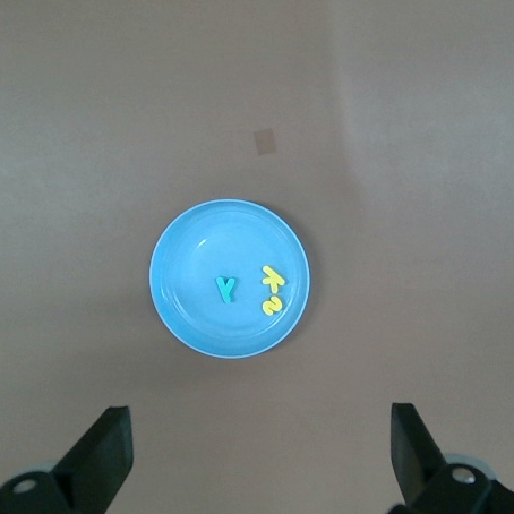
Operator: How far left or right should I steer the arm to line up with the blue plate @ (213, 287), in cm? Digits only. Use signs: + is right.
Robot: -8.9
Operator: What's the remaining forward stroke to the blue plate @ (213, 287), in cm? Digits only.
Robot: 39.4
